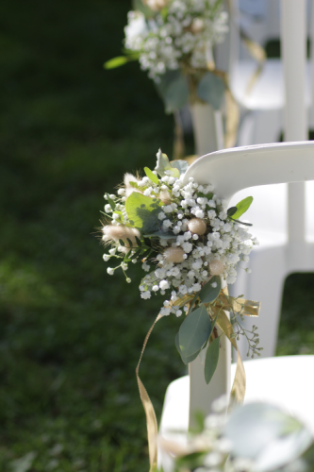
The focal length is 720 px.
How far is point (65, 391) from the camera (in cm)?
154.9
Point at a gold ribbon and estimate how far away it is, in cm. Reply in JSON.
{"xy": [226, 330], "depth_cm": 80.1}
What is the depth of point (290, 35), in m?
1.065
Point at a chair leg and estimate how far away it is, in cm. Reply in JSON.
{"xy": [264, 294], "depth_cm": 125.6}
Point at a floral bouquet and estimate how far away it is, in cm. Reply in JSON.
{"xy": [183, 254], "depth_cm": 75.1}
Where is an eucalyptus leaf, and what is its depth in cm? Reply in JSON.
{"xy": [266, 435], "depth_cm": 52.5}
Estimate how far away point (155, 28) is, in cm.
141.7
